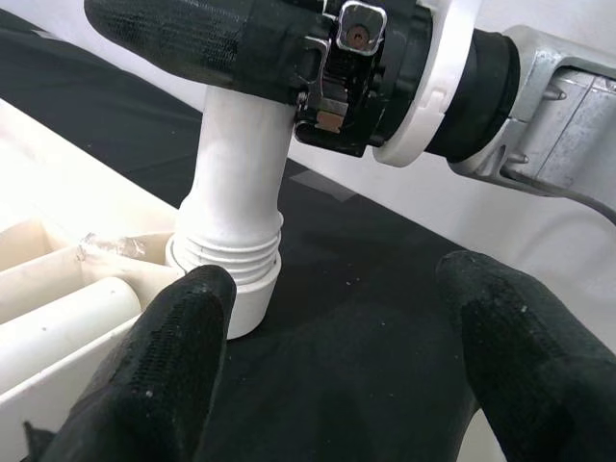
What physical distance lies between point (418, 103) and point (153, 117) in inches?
14.60

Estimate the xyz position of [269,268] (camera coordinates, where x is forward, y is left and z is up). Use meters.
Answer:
(0.197, 0.022, -0.019)

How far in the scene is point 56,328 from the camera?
0.15m

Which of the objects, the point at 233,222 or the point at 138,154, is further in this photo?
the point at 138,154

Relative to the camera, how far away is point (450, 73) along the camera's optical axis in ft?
0.36

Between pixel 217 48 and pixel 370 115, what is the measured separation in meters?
0.05

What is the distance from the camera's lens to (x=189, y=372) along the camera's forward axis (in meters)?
0.07

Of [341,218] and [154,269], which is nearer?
[154,269]

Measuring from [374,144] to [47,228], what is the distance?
157 mm

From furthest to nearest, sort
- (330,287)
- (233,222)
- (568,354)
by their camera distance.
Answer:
1. (330,287)
2. (233,222)
3. (568,354)

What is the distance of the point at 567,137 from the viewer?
12.3 centimetres

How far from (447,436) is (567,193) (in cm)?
13.4

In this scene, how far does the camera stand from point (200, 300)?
8.2 cm

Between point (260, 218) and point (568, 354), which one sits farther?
point (260, 218)

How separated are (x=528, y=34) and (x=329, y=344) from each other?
175 mm

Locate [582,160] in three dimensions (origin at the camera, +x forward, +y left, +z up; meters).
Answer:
(0.124, -0.085, 0.022)

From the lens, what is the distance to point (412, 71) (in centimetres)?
11.2

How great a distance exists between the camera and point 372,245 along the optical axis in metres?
0.32

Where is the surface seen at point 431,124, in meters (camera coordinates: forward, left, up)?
(0.117, -0.035, 0.031)

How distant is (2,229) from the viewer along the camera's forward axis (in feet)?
0.56

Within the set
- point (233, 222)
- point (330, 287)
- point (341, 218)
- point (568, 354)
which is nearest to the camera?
point (568, 354)

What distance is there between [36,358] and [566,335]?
0.17 meters

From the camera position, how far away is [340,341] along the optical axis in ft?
0.76
